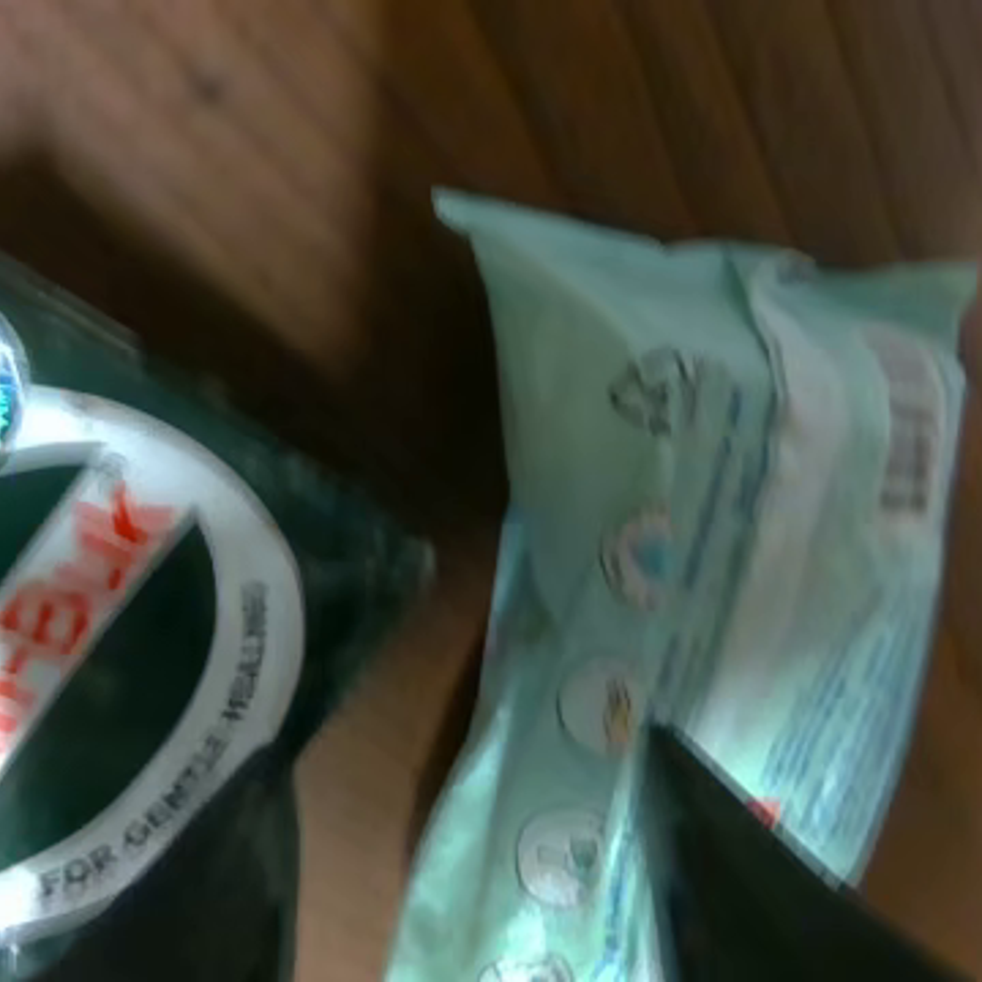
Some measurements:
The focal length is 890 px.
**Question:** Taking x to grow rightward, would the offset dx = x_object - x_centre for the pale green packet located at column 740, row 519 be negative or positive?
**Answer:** positive

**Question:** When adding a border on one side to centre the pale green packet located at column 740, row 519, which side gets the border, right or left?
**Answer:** right

